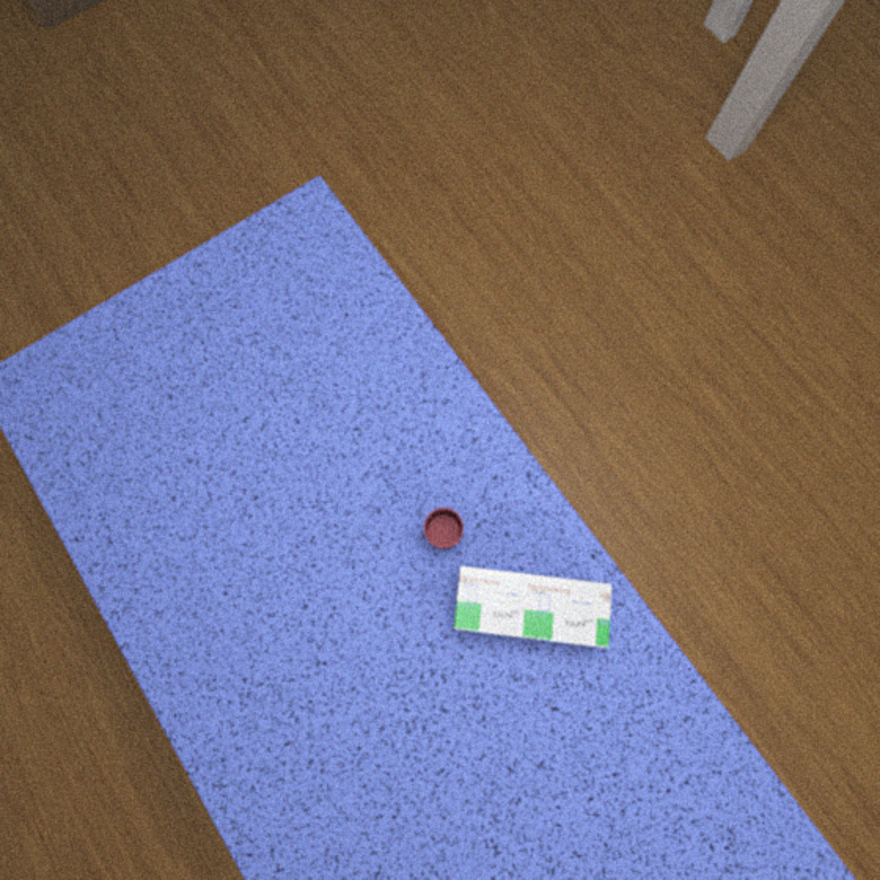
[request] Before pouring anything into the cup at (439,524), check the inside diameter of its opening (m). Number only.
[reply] 0.06
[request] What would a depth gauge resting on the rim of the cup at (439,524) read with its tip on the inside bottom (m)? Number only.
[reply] 0.06
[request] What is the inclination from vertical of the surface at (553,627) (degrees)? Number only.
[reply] 90
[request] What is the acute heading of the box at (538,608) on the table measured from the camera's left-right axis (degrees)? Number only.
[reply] 7
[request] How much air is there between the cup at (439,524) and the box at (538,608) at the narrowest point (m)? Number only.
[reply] 0.03
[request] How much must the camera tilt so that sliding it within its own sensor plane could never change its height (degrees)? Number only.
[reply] 15
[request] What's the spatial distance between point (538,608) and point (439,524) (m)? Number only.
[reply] 0.21
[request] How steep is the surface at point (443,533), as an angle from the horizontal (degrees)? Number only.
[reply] 0
